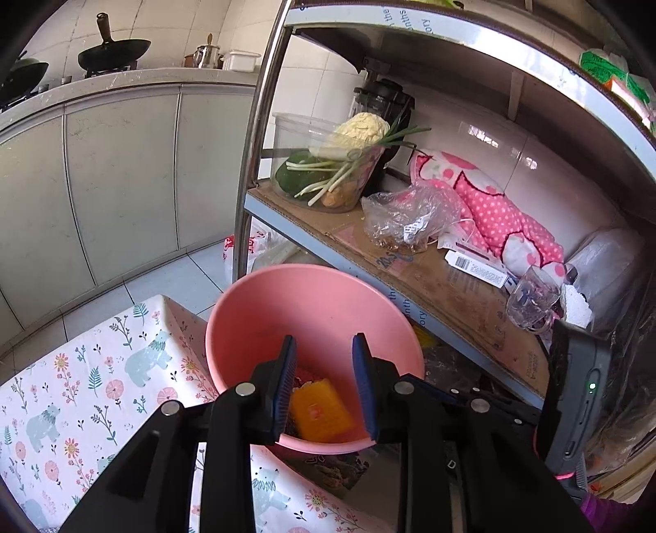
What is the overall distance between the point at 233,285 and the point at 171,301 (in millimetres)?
93

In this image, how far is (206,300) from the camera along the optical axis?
0.869 meters

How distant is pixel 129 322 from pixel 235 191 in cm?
92.6

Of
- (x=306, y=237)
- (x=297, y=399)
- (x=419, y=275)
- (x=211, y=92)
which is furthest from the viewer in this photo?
(x=211, y=92)

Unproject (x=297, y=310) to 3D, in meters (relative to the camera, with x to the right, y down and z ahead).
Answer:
(-0.040, 0.045, 0.350)

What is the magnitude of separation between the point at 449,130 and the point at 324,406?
680 millimetres

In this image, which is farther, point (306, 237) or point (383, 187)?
point (383, 187)

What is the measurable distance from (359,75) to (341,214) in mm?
532

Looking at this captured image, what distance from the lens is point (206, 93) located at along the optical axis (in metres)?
0.616

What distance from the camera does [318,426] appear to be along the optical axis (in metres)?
0.256

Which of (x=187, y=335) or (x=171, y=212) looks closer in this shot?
(x=187, y=335)

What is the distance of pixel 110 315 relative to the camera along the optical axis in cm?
66.4

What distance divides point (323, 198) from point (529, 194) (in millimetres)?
527

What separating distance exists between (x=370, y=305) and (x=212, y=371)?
21.3cm

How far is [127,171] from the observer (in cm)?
56.4

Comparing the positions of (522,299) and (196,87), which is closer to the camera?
(522,299)

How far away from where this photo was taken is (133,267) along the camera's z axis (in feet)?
2.545

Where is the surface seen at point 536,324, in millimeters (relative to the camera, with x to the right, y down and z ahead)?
(366, 80, 322)

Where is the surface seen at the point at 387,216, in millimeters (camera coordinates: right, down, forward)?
(93, -95, 372)

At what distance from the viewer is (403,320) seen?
291 mm

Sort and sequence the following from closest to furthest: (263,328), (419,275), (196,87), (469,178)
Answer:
(263,328)
(419,275)
(469,178)
(196,87)

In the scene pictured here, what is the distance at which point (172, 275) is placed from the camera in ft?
2.956

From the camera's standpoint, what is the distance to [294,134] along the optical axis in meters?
0.373
